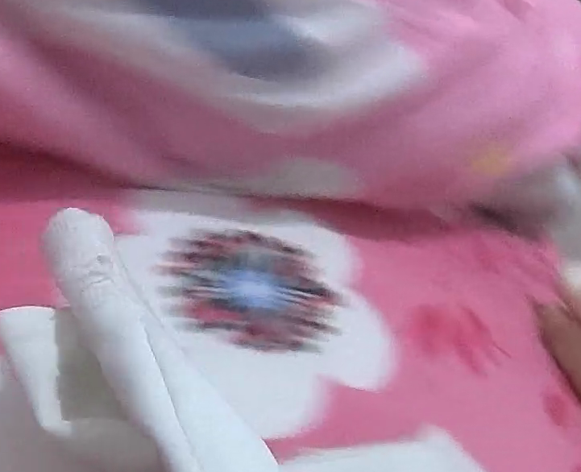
estimated depth of the point at (152, 219): 43.0 cm
the point at (114, 222) distance from lens: 40.8 cm
the point at (6, 233) distance from lens: 35.0 cm
camera-nearest of the point at (439, 463) and the point at (26, 0): The point at (26, 0)
the point at (244, 406) z distance from camera: 34.2 cm
the point at (462, 434) distance to camera: 42.7 cm
